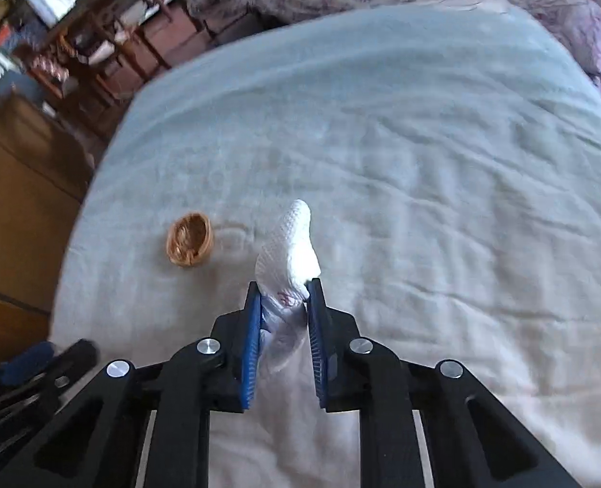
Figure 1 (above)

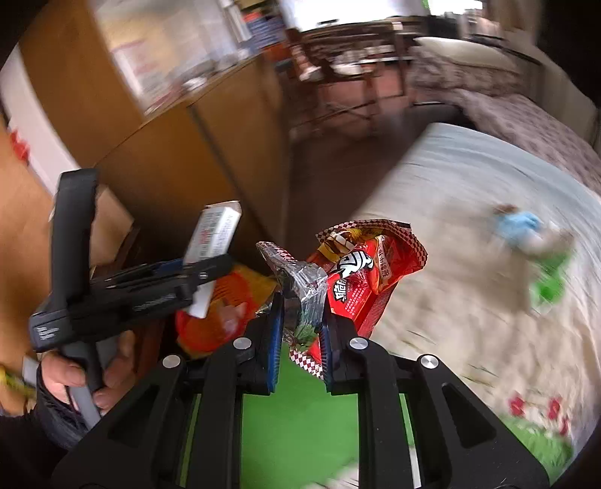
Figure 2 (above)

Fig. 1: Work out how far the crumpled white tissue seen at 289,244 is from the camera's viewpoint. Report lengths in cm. Somewhere near 11.5 centimeters.
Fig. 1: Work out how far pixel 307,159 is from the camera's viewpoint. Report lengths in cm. Around 16.3 centimeters.
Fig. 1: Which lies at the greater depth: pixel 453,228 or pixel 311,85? Pixel 311,85 is more distant.
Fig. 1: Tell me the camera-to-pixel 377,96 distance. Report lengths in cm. About 16.2 centimeters from the camera.
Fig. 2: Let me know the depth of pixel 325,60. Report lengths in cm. 98.8 centimeters or so.
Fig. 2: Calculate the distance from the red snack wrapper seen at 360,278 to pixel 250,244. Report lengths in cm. The distance is about 73.2 centimeters.
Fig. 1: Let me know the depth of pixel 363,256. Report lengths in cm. Close to 13.3 centimeters.
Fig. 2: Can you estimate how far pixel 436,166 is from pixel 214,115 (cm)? Around 54.2 centimeters, point to point.
